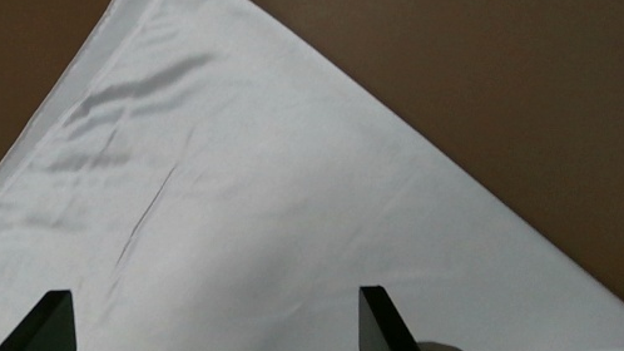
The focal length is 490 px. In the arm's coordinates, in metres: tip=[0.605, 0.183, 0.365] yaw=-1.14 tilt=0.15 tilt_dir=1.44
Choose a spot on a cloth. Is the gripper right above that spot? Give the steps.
Cloth: pixel (204, 179)
Going straight down, the gripper lands at: (281, 161)
Gap right in the image ≈ -0.083 m
Gap up in the image ≈ -0.021 m
Image right, in the arm's axes = (cos(yaw), sin(yaw)) = (cos(-1.14), sin(-1.14)) = (0.418, -0.909)
Image up, in the arm's axes = (-sin(yaw), cos(yaw)) = (0.909, 0.418)
Move = gap right * image right + gap up * image up = -0.083 * (0.418, -0.909) + (-0.021) * (0.909, 0.418) = (-0.054, 0.067) m
Target = tip + move = (0.605, 0.183) + (-0.054, 0.067) = (0.551, 0.250) m
Distance to move = sqrt((-0.054)^2 + 0.067^2) = 0.086 m
Lined up (within 0.02 m)? 0.086 >= 0.02, so no
